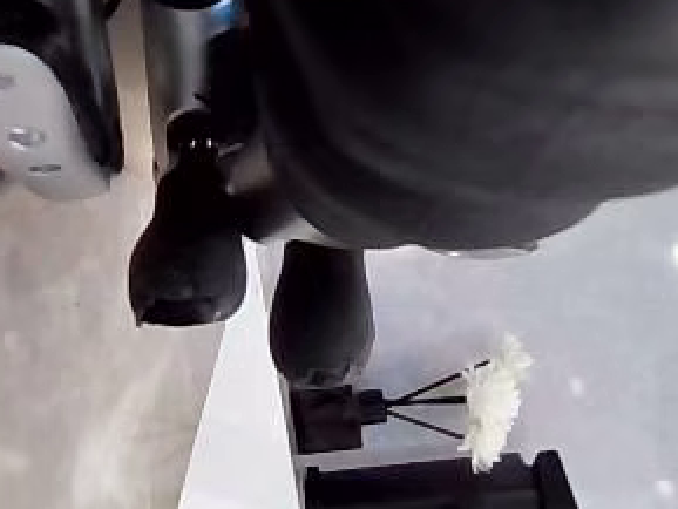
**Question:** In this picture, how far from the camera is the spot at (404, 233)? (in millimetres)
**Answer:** Its depth is about 77 millimetres.

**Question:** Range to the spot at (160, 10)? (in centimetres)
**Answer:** The spot at (160, 10) sits about 10.5 centimetres away.

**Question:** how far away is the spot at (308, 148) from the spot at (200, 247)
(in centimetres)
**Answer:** approx 3.6 centimetres

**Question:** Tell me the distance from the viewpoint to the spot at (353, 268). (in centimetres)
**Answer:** Its depth is about 10.0 centimetres.

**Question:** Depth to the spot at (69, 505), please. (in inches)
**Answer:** That's 5.1 inches.

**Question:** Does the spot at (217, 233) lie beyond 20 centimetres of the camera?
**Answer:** Nope

